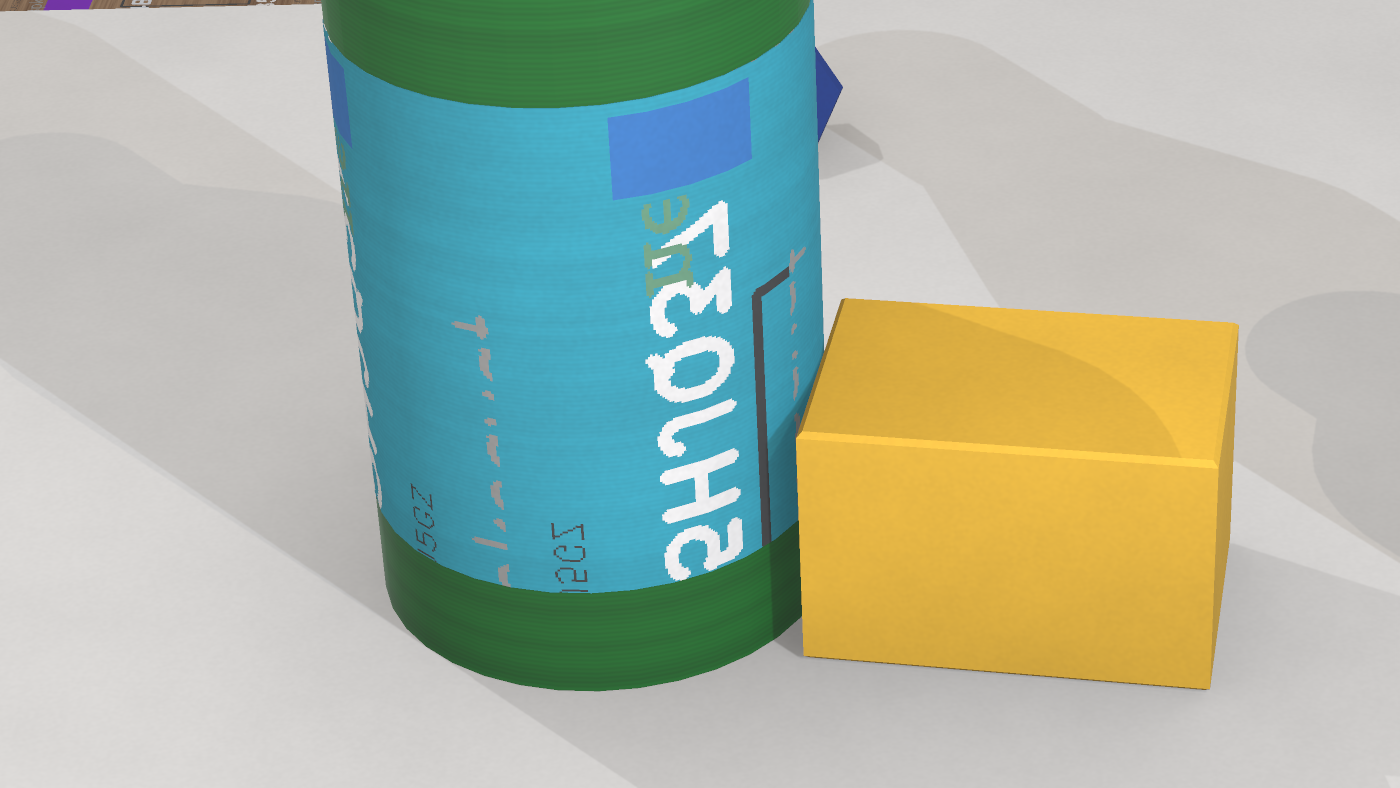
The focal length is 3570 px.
### How much distance separates the camera from the block located at (1018, 492)? [centimetres] Digits only.
42.9

### How much distance separates the camera from the spot at pixel (243, 48)? [centimetres] Digits only.
60.3

### How much distance separates the camera from the spot at pixel (648, 518)? [centimetres] Digits only.
43.2

